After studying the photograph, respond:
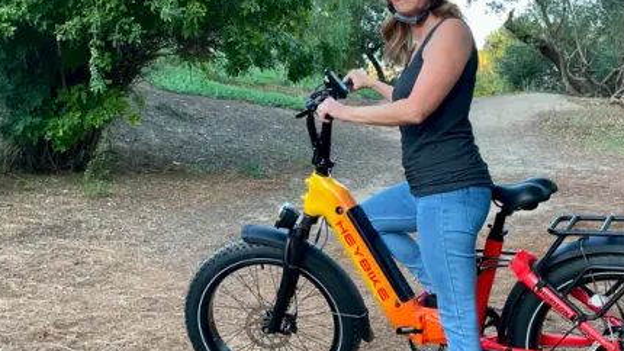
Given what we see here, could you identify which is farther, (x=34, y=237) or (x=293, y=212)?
(x=34, y=237)

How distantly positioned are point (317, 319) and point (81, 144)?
5.45m

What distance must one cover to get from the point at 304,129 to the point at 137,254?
27.0 ft

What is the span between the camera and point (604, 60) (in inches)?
954

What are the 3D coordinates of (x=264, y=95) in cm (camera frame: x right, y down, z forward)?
(-103, -176, 1729)

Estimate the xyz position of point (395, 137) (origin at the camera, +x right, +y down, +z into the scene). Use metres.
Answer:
(1.53, -0.70, 14.34)

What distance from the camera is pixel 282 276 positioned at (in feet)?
10.5

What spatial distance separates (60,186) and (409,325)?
5.51 metres

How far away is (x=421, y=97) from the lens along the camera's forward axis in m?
2.53

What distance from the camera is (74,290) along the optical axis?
478cm

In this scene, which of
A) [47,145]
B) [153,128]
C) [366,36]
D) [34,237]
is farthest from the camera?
[366,36]

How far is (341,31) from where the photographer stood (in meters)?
16.8

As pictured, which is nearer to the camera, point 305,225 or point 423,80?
point 423,80

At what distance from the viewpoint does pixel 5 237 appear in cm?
592

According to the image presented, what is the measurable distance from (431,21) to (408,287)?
1.03m

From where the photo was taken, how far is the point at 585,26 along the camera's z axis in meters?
23.2

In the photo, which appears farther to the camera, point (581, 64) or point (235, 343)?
point (581, 64)

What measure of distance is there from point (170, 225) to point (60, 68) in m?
2.37

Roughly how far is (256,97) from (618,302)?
1418cm

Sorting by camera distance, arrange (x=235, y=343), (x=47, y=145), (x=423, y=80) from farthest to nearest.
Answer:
1. (x=47, y=145)
2. (x=235, y=343)
3. (x=423, y=80)

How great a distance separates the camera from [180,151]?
1036 centimetres

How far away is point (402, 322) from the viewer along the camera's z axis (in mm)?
3049

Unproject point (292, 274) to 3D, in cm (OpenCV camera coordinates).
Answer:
(-8, 40, 316)
